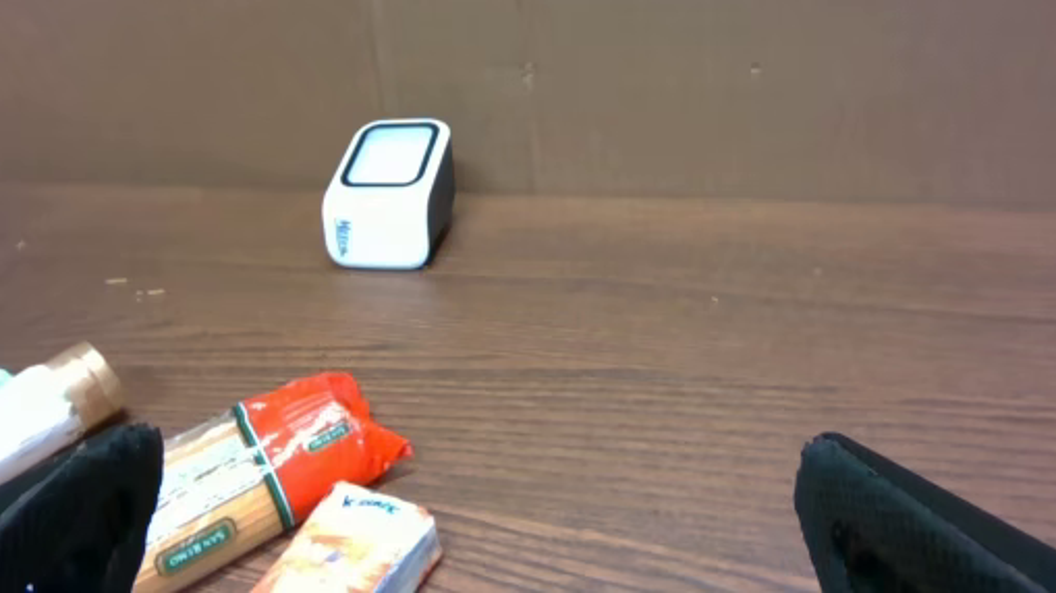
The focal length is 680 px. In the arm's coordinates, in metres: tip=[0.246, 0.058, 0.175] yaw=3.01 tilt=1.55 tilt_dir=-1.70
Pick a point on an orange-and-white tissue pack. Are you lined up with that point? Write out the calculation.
Orange-and-white tissue pack: pixel (364, 550)
Spot straight below the gripper: below the image
Error right in the image ≈ -0.063 m
Error up in the image ≈ 0.116 m
Image right, in the arm's axes = (cos(yaw), sin(yaw)) = (cos(3.01), sin(3.01)) = (-0.991, 0.131)
Image up, in the arm's axes = (-sin(yaw), cos(yaw)) = (-0.131, -0.991)
Move = error right · image right + error up · image up = -0.063 · (-0.991, 0.131) + 0.116 · (-0.131, -0.991) = (0.047, -0.123) m
Goal = tip + move = (0.246, 0.058) + (0.047, -0.123) = (0.293, -0.065) m
Distance to move = √(0.047² + (-0.123)²) = 0.132 m
Lined up (within 0.02 m)? 0.132 ≥ 0.02, so no
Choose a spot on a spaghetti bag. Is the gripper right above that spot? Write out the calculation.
Spaghetti bag: pixel (258, 465)
Spot straight below the gripper: below the image
Error right in the image ≈ -0.119 m
Error up in the image ≈ 0.162 m
Image right, in the arm's axes = (cos(yaw), sin(yaw)) = (cos(3.01), sin(3.01)) = (-0.991, 0.131)
Image up, in the arm's axes = (-sin(yaw), cos(yaw)) = (-0.131, -0.991)
Move = error right · image right + error up · image up = -0.119 · (-0.991, 0.131) + 0.162 · (-0.131, -0.991) = (0.097, -0.176) m
Goal = tip + move = (0.246, 0.058) + (0.097, -0.176) = (0.343, -0.118) m
Distance to move = √(0.097² + (-0.176)²) = 0.201 m
Lined up (within 0.02 m)? 0.201 ≥ 0.02, so no
